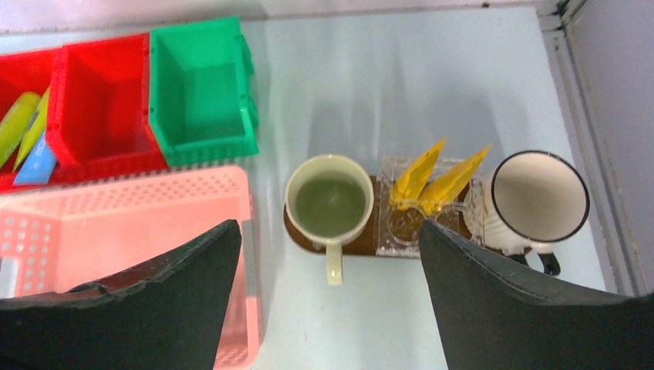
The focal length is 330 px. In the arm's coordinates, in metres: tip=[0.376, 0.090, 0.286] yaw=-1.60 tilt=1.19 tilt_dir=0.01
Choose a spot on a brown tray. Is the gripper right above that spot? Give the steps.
Brown tray: at (362, 247)
Going straight down, the gripper lands at: (350, 266)
Error right in the picture: about 0.014 m
Error up in the picture: about 0.021 m
Picture right, in the arm's axes = (cos(yaw), sin(yaw)) = (cos(-1.60), sin(-1.60)) = (-0.029, -1.000)
Picture up, in the arm's axes = (-sin(yaw), cos(yaw)) = (1.000, -0.029)
Move = error right * picture right + error up * picture up = 0.014 * (-0.029, -1.000) + 0.021 * (1.000, -0.029) = (0.021, -0.015) m
Goal = tip + move = (0.376, 0.090) + (0.021, -0.015) = (0.397, 0.075) m
Length of the move = sqrt(0.021^2 + (-0.015)^2) = 0.026 m
Lined up (within 0.02 m)? 0.026 >= 0.02, so no
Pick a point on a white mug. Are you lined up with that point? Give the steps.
White mug: at (530, 200)
Going straight down, the gripper lands at: (350, 266)
Error right in the picture: about 0.188 m
Error up in the picture: about 0.061 m
Picture right, in the arm's axes = (cos(yaw), sin(yaw)) = (cos(-1.60), sin(-1.60)) = (-0.029, -1.000)
Picture up, in the arm's axes = (-sin(yaw), cos(yaw)) = (1.000, -0.029)
Move = error right * picture right + error up * picture up = 0.188 * (-0.029, -1.000) + 0.061 * (1.000, -0.029) = (0.056, -0.190) m
Goal = tip + move = (0.376, 0.090) + (0.056, -0.190) = (0.432, -0.100) m
Length of the move = sqrt(0.056^2 + (-0.190)^2) = 0.198 m
Lined up (within 0.02 m)? 0.198 >= 0.02, so no
